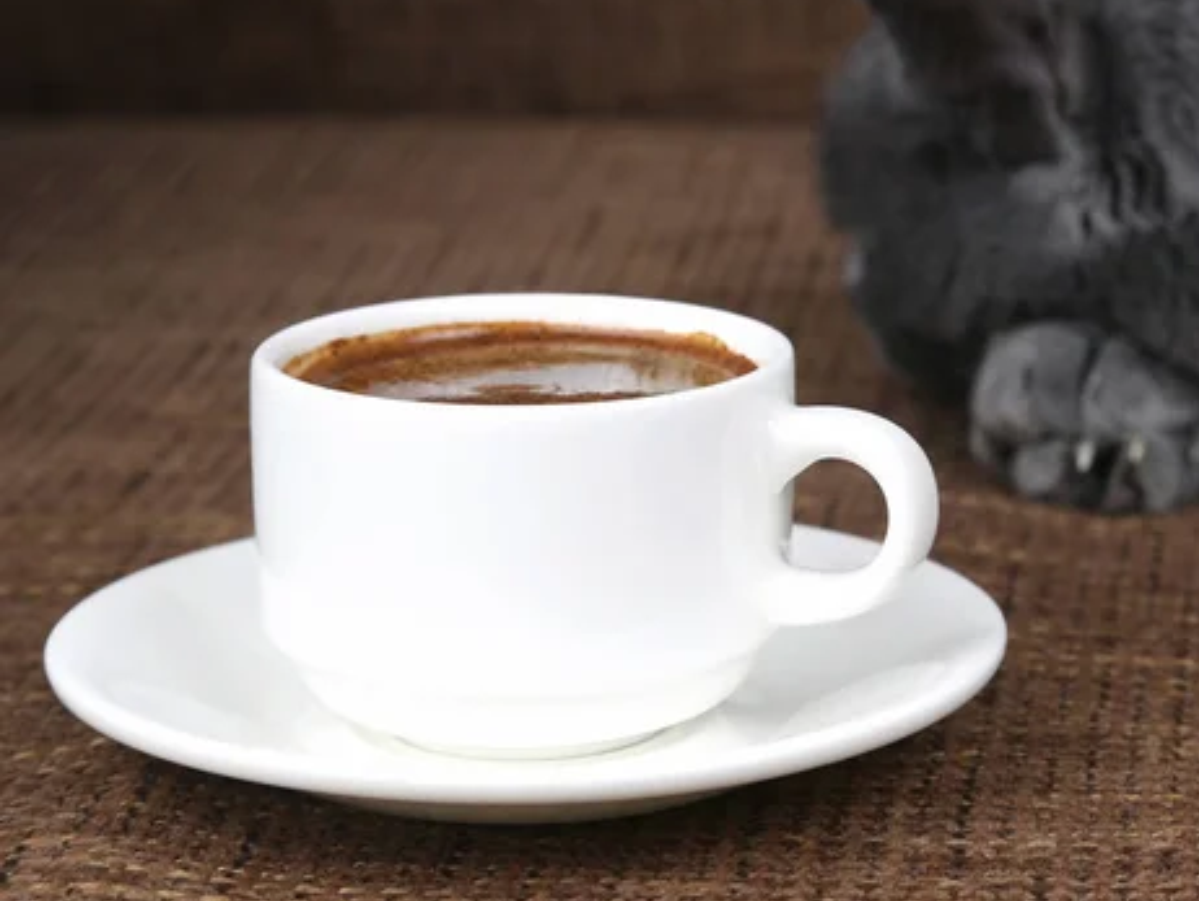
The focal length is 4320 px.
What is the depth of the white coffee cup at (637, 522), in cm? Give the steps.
Edges: (252, 514), (940, 514)
Real size ≈ 9.9 cm
Size in the image = 940 - 252 = 688 px
Distance from the camera = focal length · real size / size in the image = 4320 · 9.9 / 688 = 62.2 cm
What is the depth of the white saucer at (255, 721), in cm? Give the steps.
Edges: (42, 649), (986, 685)
Real size ≈ 14.2 cm
Size in the image = √((986 - 42)² + (685 - 649)²) = 945 px
Distance from the camera = focal length · real size / size in the image = 4320 · 14.2 / 945 = 64.9 cm
